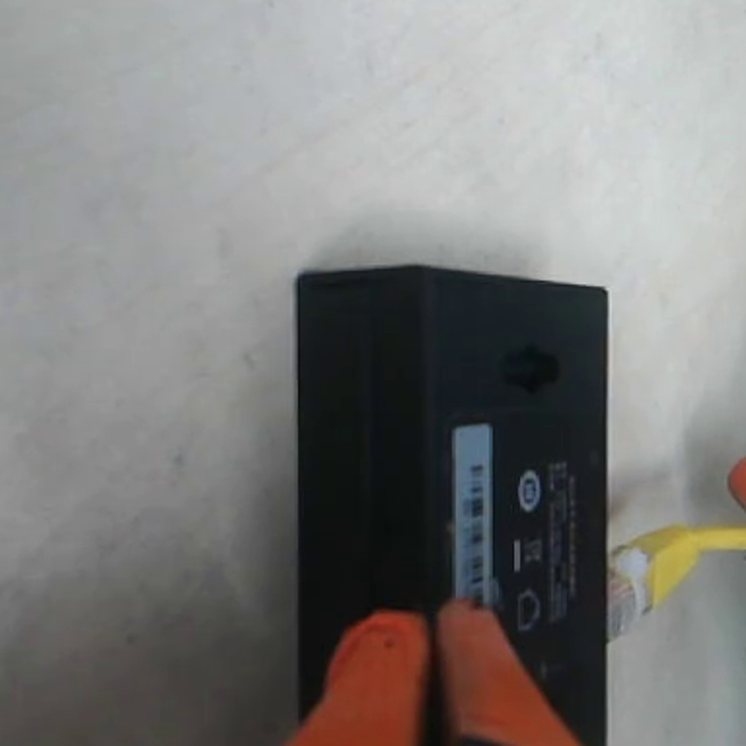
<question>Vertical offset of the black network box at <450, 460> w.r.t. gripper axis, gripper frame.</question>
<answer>Up 23 mm.</answer>
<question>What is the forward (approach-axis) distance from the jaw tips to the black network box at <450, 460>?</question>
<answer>13 mm.</answer>
